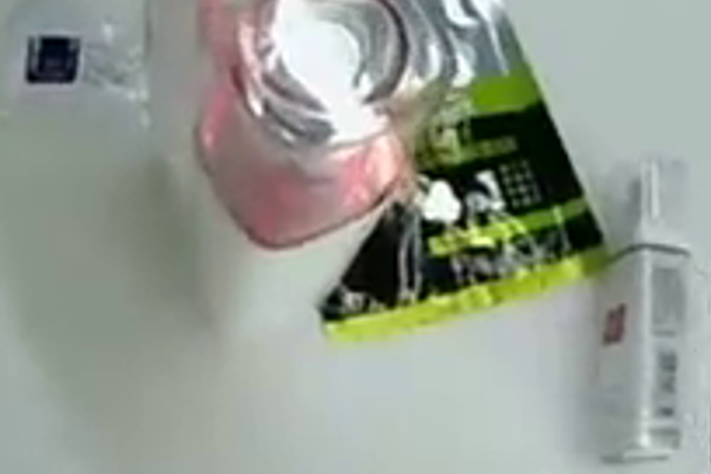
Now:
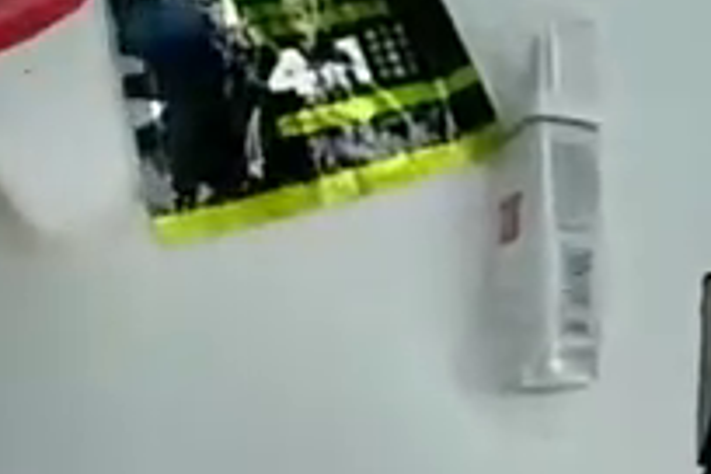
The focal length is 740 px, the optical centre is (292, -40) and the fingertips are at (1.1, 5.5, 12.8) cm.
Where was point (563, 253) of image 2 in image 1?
[656, 354]
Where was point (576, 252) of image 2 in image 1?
[666, 353]
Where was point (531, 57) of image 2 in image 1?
[634, 192]
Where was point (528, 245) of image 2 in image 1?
[628, 348]
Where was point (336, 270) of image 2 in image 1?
[472, 365]
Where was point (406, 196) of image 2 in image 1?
[529, 306]
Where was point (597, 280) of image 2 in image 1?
[682, 375]
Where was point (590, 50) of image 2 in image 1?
[683, 187]
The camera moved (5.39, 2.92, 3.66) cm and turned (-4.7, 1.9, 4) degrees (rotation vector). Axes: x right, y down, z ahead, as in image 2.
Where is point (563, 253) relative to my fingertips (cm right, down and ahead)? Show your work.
Same point in image 1: (656, 354)
Lens distortion: too large to triangulate
Depth ≈ 19.0 cm
Right of the camera ≈ 7.8 cm
Down from the camera ≈ 8.4 cm
Offset = (right, down, depth) - fingertips = (7.8, 8.4, 19.0) - (1.1, 5.5, 12.8) = (6.7, 2.9, 6.2) cm
Is that point where the fingertips would close? no
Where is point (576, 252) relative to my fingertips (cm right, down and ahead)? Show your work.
Same point in image 1: (666, 353)
Lens distortion: too large to triangulate
Depth ≈ 18.9 cm
Right of the camera ≈ 8.2 cm
Down from the camera ≈ 8.4 cm
Offset = (right, down, depth) - fingertips = (8.2, 8.4, 18.9) - (1.1, 5.5, 12.8) = (7.1, 2.9, 6.1) cm
Is that point where the fingertips would close? no
